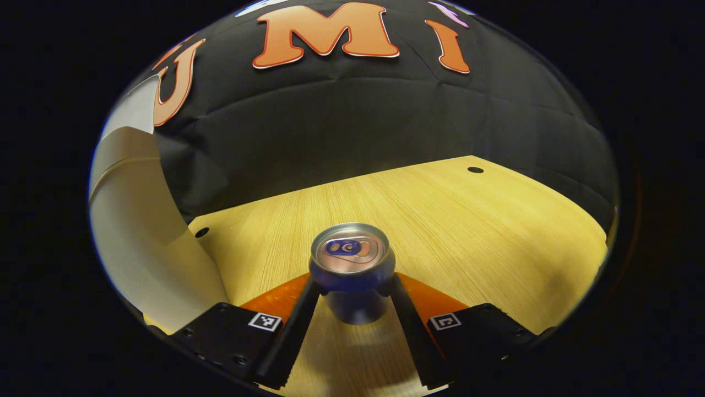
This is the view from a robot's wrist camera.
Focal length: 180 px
what is distance of the silver pop can to the camera
=> It's about 0.116 m away.
Which has more distance from the camera: the wooden desktop at pixel <467, 231> or the spot at pixel <285, 128>?
=> The spot at pixel <285, 128>, it's more distant.
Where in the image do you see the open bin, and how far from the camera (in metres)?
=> The camera can't see the open bin from here.
